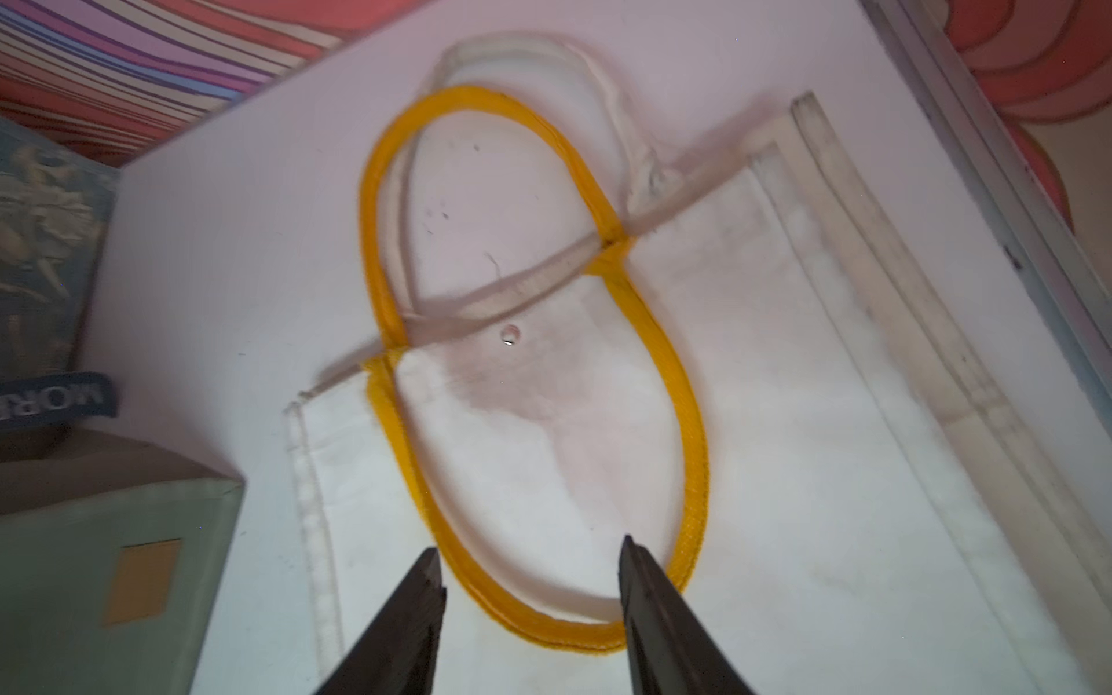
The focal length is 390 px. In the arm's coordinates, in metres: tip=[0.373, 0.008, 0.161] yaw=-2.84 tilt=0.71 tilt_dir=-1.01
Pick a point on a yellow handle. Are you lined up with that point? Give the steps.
Yellow handle: pixel (592, 638)
Where the gripper would land if lowered straight down: (586, 499)
Gap right in the picture ≈ 0.002 m
Gap up in the picture ≈ -0.060 m
Picture right, in the arm's axes = (cos(yaw), sin(yaw)) = (cos(-2.84), sin(-2.84)) = (-0.955, -0.297)
Picture up, in the arm's axes = (-sin(yaw), cos(yaw)) = (0.297, -0.955)
Move = gap right × picture right + gap up × picture up = 0.002 × (-0.955, -0.297) + (-0.060) × (0.297, -0.955) = (-0.020, 0.057) m
New position = tip + move = (0.373, 0.008) + (-0.020, 0.057) = (0.353, 0.065) m
Length of the move = √((-0.020)² + 0.057²) = 0.060 m
Lined up (within 0.02 m)? 0.060 ≥ 0.02, so no
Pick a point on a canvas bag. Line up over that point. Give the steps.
Canvas bag: pixel (534, 517)
Where the gripper would land if lowered straight down: (586, 499)
Gap right in the picture ≈ -0.028 m
Gap up in the picture ≈ -0.010 m
Picture right, in the arm's axes = (cos(yaw), sin(yaw)) = (cos(-2.84), sin(-2.84)) = (-0.955, -0.297)
Picture up, in the arm's axes = (-sin(yaw), cos(yaw)) = (0.297, -0.955)
Move = gap right × picture right + gap up × picture up = -0.028 × (-0.955, -0.297) + (-0.010) × (0.297, -0.955) = (0.024, 0.018) m
New position = tip + move = (0.373, 0.008) + (0.024, 0.018) = (0.397, 0.026) m
Length of the move = √(0.024² + 0.018²) = 0.030 m
Lined up before moving (within 0.02 m)? 0.030 ≥ 0.02, so no
